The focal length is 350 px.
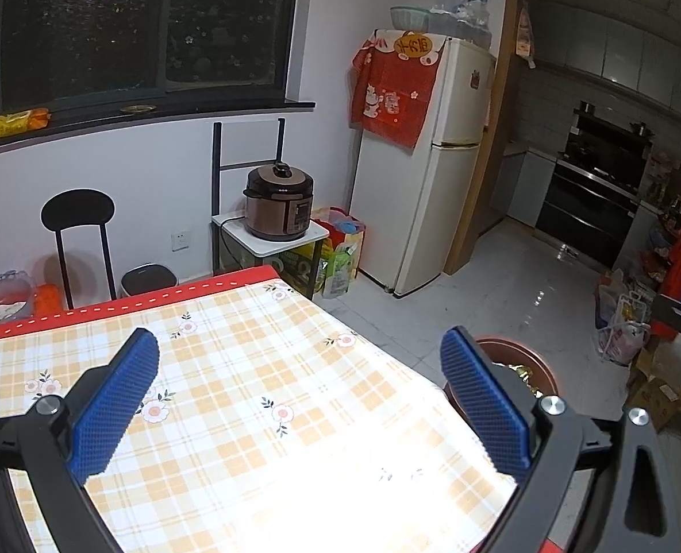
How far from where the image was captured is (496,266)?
2.456 metres

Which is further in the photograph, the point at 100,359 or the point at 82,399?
the point at 100,359

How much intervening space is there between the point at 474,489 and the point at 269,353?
37.1 cm

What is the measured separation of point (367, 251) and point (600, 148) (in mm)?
2677

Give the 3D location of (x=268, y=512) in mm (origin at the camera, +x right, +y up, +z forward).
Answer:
(-73, -276, 337)

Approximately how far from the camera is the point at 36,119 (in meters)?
0.755

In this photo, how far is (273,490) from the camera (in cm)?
36.3

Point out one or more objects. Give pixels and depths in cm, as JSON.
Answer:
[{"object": "checked tablecloth", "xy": [242, 382], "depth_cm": 49.0}]

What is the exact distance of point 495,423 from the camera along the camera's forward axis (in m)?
0.081

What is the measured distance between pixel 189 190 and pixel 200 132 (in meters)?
0.256

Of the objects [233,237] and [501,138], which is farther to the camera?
[501,138]

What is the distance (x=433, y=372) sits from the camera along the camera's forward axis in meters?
1.549

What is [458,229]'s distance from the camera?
2077 millimetres

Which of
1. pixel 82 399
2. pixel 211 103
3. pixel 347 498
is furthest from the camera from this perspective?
pixel 211 103

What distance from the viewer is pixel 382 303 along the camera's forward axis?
1918 mm

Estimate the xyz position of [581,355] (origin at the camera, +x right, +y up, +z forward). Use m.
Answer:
(1.460, -0.516, 1.743)

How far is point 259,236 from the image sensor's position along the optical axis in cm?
141.2

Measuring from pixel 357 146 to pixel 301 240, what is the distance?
2.812 ft
